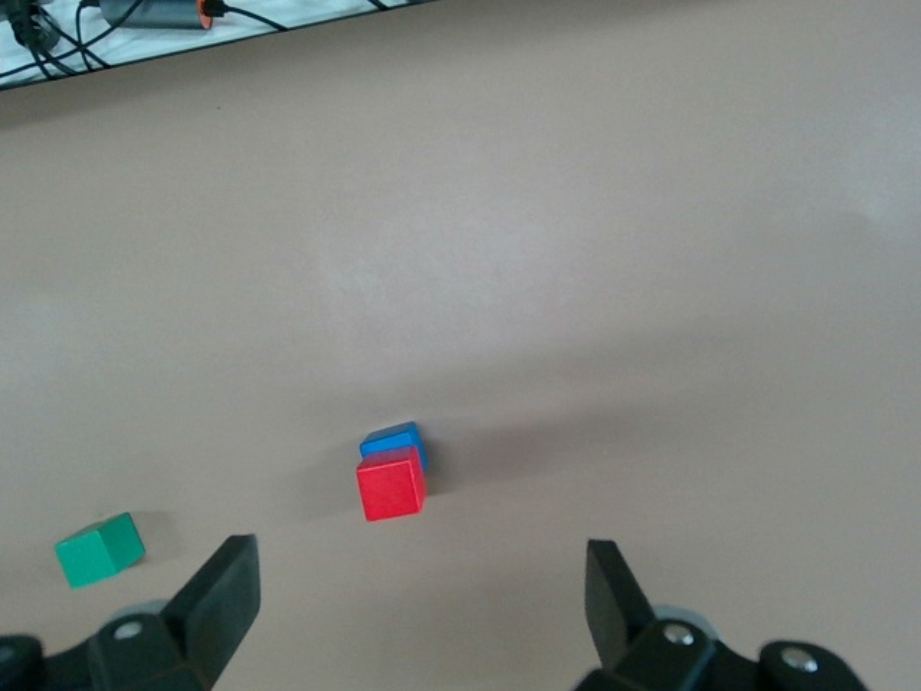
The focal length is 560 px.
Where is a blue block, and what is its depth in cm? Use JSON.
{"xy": [400, 435], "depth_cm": 52.7}
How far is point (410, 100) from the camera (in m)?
0.54
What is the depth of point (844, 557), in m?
0.57
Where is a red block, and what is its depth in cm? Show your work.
Pixel: (392, 481)
Edge pixels: (385, 451), (398, 516)
Apparent size = sqrt((398 - 385)^2 + (516 - 451)^2) = 66 px
True size ≈ 5.7 cm
Distance = focal length * true size / apparent size = 560 * 5.7 / 66 = 48.4 cm
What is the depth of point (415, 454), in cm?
51.2
